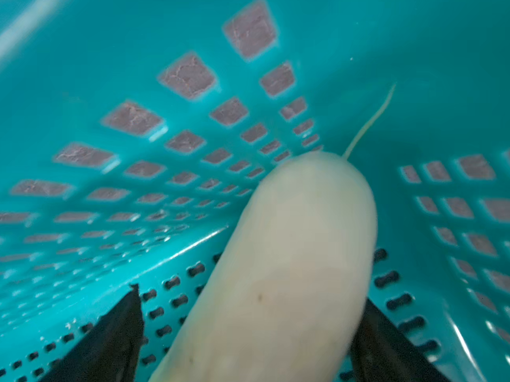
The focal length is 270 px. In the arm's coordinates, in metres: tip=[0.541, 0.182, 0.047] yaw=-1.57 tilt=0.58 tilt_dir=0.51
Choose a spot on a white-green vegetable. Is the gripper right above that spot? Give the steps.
White-green vegetable: pixel (261, 344)
Spot straight below the gripper: (240, 306)
Offset right in the image ≈ 0.014 m
Offset up in the image ≈ 0.005 m (measured parallel to the ground, though from here the point appears below the landing spot)
Image right, in the arm's axes = (cos(yaw), sin(yaw)) = (cos(-1.57), sin(-1.57)) = (0.001, -1.000)
Image up, in the arm's axes = (-sin(yaw), cos(yaw)) = (1.000, 0.001)
Move = offset right · image right + offset up · image up = 0.014 · (0.001, -1.000) + 0.005 · (1.000, 0.001) = (0.005, -0.014) m
Goal = tip + move = (0.541, 0.182) + (0.005, -0.014) = (0.546, 0.168) m
Length of the move = √(0.005² + (-0.014)²) = 0.015 m
Lined up (within 0.02 m)? 0.015 < 0.02, so yes
